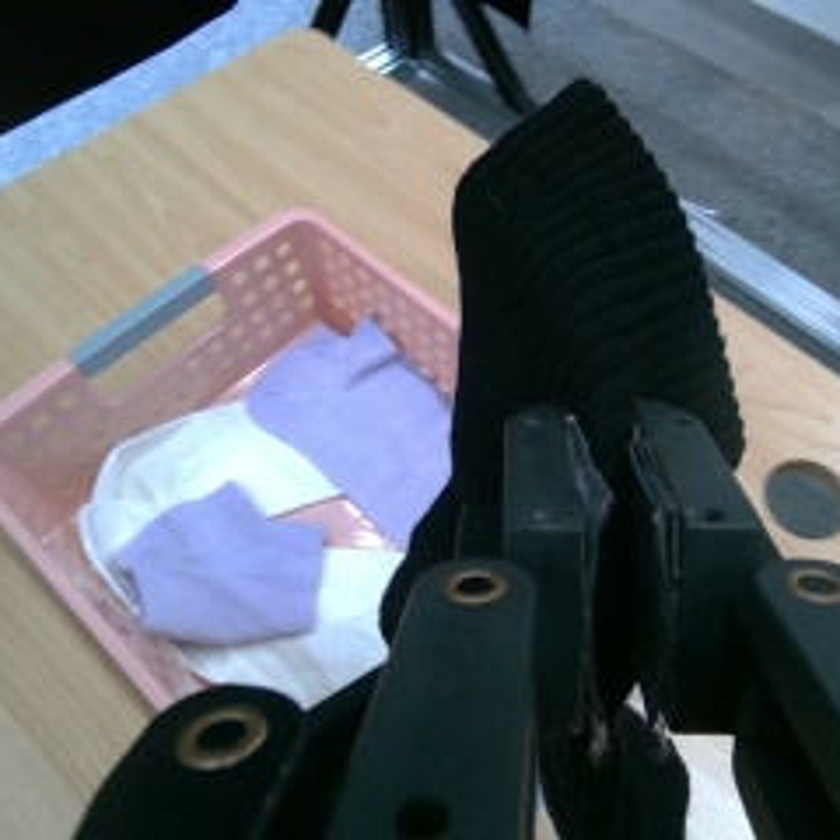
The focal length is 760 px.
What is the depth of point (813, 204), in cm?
138.5
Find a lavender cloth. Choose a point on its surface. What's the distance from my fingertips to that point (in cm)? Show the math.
Where the fingertips would meet: pixel (590, 463), depth ≈ 11.2 cm
Lavender cloth: pixel (344, 400), depth ≈ 43.9 cm
Forward = object depth - fingertip depth = 43.9 - 11.2 = 32.7 cm
Right of the fingertips ≈ -11.6 cm
Down from the fingertips ≈ -1.7 cm
Straight-line distance = sqrt(forward^2 + right^2 + down^2) = sqrt(32.7^2 + (-11.6)^2 + (-1.7)^2) = 34.7 cm
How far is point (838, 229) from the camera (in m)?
1.357
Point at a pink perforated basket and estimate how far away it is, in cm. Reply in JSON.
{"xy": [292, 278], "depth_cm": 44.0}
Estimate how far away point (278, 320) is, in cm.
45.0
